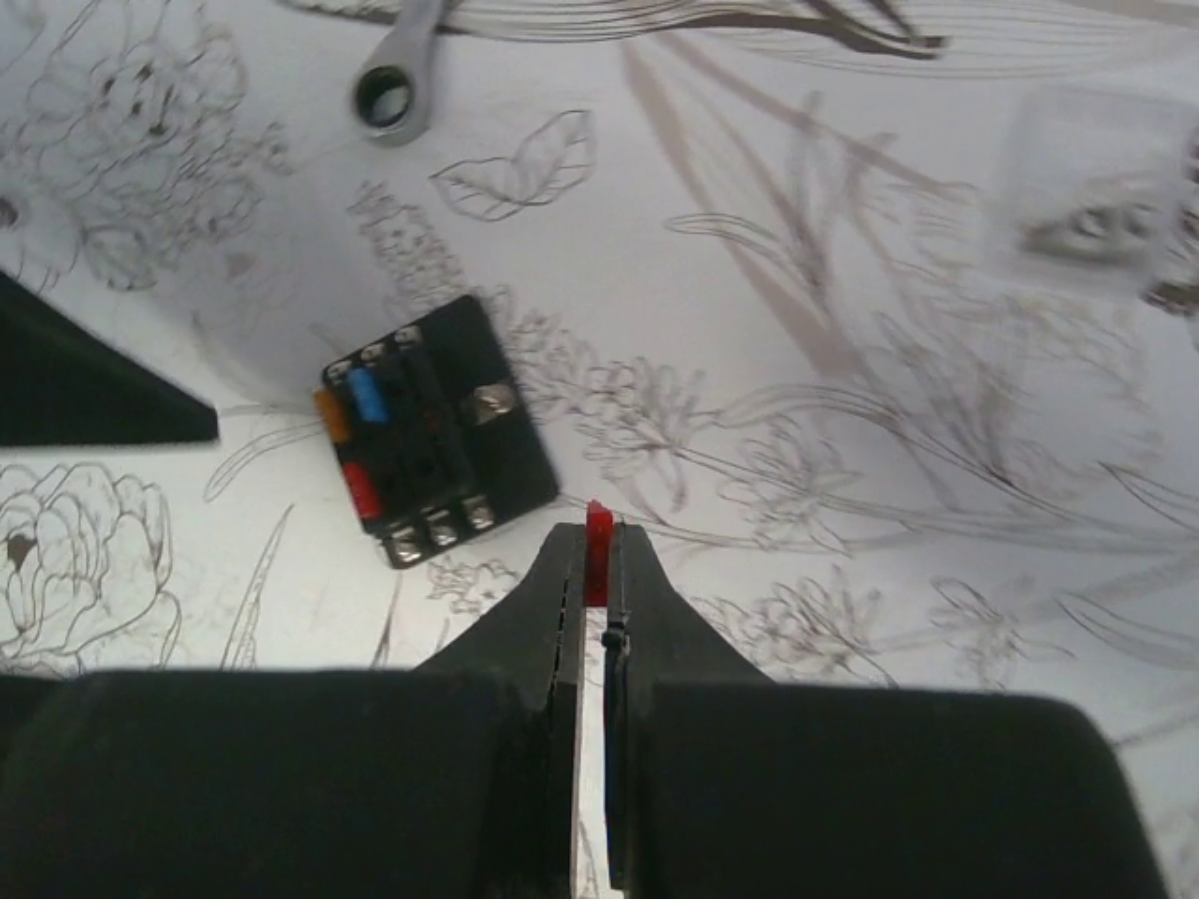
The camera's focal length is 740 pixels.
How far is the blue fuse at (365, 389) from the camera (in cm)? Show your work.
Physical size ≈ 2.2 cm
Endpoints: (356, 367), (378, 423)
Apparent size = √((378 - 356)² + (423 - 367)²) = 60 px
Distance from the camera = focal length · physical size / apparent size = 740 · 2.2 / 60 = 27.1 cm
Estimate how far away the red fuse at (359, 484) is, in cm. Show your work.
Physical size ≈ 2.0 cm
Endpoints: (352, 464), (373, 518)
Apparent size = √((373 - 352)² + (518 - 464)²) = 58 px
Distance from the camera = focal length · physical size / apparent size = 740 · 2.0 / 58 = 25.5 cm
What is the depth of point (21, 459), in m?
0.316
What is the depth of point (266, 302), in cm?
30.0
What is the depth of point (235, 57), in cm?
31.5
